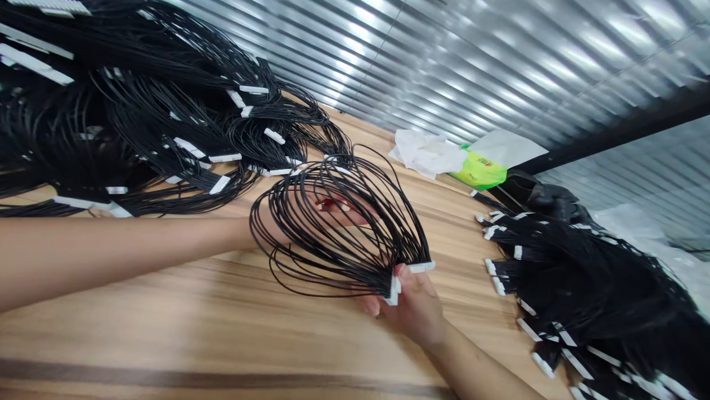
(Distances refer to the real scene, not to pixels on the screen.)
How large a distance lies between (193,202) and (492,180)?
56.5 cm

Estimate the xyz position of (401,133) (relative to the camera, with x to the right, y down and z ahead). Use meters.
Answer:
(0.098, -0.190, 0.384)

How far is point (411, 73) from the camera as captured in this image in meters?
1.861

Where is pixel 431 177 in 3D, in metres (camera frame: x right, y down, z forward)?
(0.169, -0.065, 0.405)

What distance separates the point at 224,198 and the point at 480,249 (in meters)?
0.432

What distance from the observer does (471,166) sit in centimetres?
43.7

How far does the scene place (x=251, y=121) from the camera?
0.211 meters

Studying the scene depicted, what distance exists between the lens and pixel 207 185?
0.187 metres

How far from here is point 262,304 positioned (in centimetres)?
16.5

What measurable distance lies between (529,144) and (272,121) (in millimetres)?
491

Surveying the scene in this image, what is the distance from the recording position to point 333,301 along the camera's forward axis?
18.8 cm

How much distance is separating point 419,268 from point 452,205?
0.287 metres

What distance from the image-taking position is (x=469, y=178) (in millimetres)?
431

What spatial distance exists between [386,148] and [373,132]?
65 mm

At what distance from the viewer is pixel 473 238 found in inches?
13.93

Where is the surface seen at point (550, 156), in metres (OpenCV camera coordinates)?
(0.517, -0.155, 0.509)

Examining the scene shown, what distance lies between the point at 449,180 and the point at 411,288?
0.381m

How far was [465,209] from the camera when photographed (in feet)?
1.301
